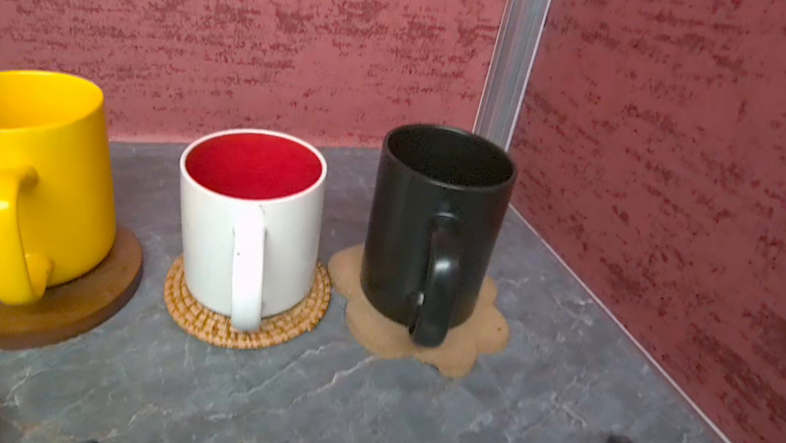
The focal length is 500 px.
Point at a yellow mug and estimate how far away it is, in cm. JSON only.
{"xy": [15, 223], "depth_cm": 22.2}
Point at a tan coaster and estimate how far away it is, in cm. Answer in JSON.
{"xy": [481, 337], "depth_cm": 31.2}
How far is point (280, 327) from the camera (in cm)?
29.9
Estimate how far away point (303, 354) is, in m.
0.291
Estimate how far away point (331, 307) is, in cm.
32.4
